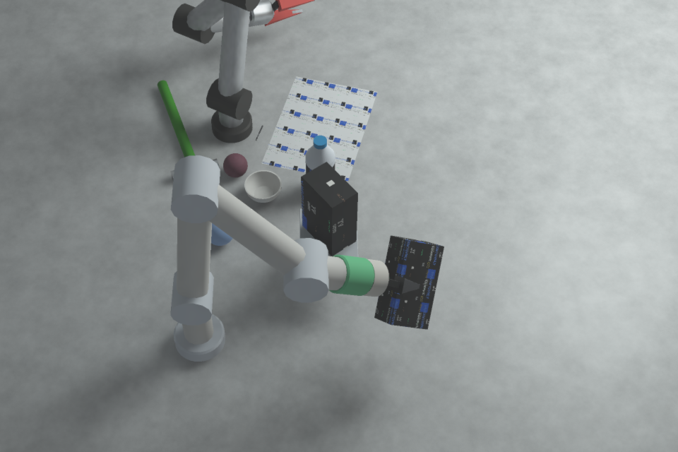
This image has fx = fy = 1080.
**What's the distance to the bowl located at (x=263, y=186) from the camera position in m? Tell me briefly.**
I'd say 2.49 metres.

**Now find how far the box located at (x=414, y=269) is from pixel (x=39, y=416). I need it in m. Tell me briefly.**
roughly 0.80 metres

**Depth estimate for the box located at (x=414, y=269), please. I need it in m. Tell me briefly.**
Maybe 2.06 metres.

